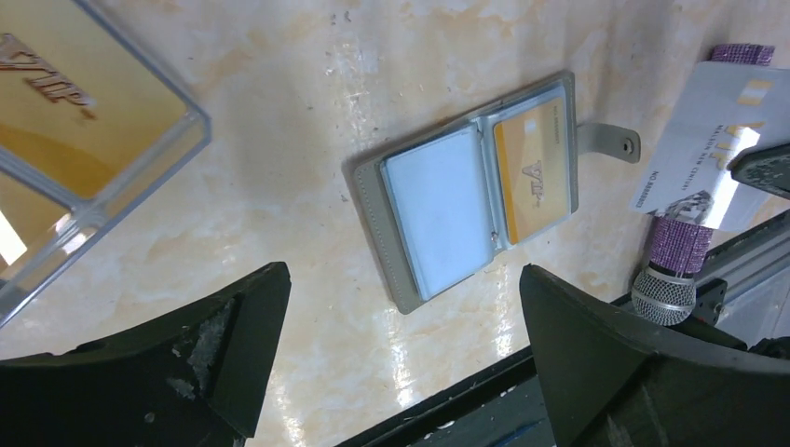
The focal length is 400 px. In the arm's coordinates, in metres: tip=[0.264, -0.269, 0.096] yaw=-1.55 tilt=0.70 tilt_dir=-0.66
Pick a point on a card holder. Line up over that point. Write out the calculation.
Card holder: pixel (469, 188)
Going straight down, the gripper lands at: (330, 214)
Error right in the picture ≈ 0.082 m
Error up in the picture ≈ 0.007 m
Picture right, in the arm's axes = (cos(yaw), sin(yaw)) = (cos(-1.55), sin(-1.55)) = (0.021, -1.000)
Picture up, in the arm's axes = (-sin(yaw), cos(yaw)) = (1.000, 0.021)
Move = error right · picture right + error up · picture up = 0.082 · (0.021, -1.000) + 0.007 · (1.000, 0.021) = (0.009, -0.082) m
Target = tip + move = (0.264, -0.269) + (0.009, -0.082) = (0.273, -0.351) m
Distance to move = √(0.009² + (-0.082)²) = 0.082 m
Lined up to begin with (within 0.02 m)? 0.082 ≥ 0.02, so no
